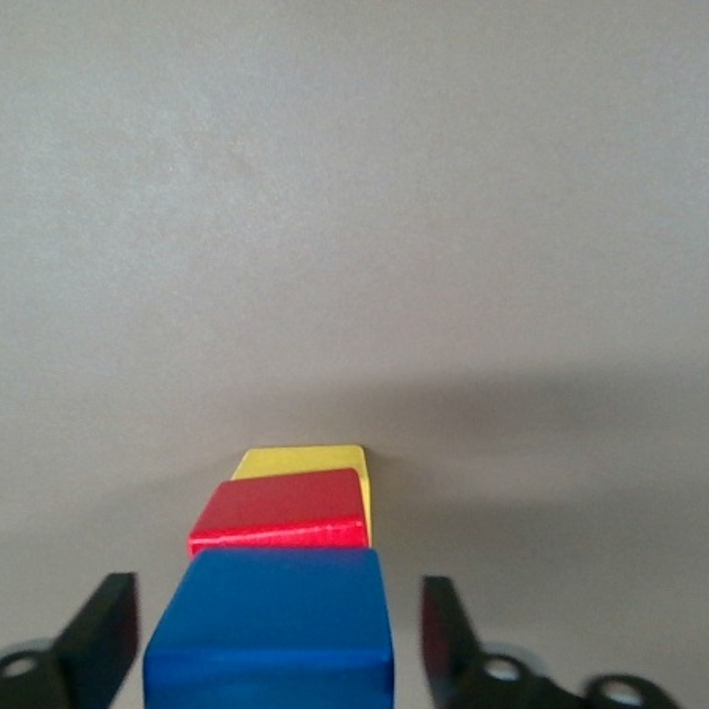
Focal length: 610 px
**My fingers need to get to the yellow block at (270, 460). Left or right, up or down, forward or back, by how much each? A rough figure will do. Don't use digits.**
left by one centimetre, up by two centimetres and forward by eight centimetres

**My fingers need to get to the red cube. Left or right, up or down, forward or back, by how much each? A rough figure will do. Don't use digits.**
right by zero centimetres, up by two centimetres and forward by one centimetre

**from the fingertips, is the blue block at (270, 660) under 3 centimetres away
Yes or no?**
no

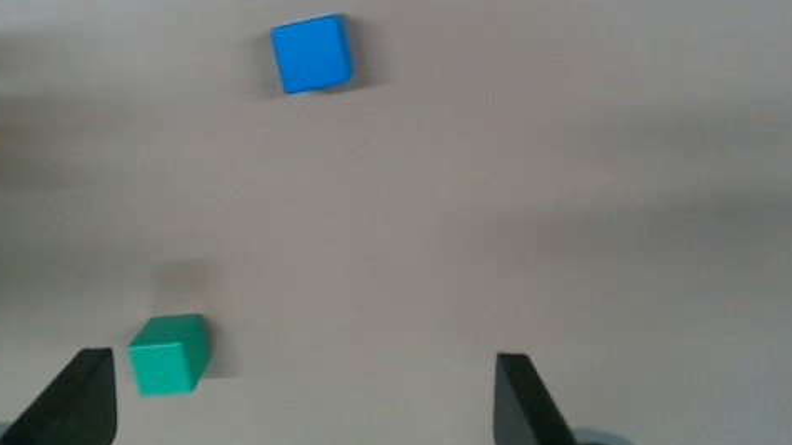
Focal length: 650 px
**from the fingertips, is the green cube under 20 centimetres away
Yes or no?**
no

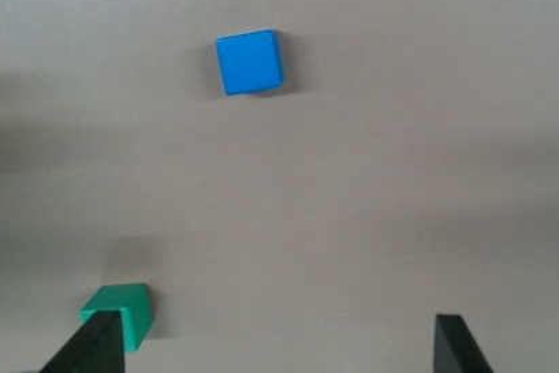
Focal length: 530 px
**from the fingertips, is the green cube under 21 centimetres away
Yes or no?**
no

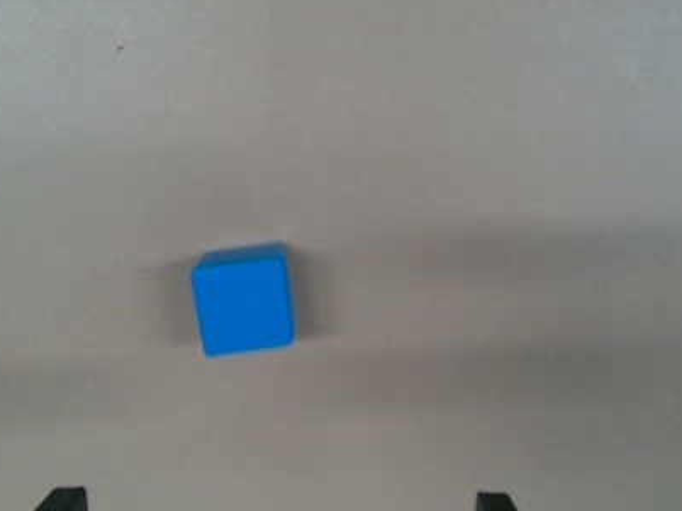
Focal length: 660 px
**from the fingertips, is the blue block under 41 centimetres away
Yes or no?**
yes

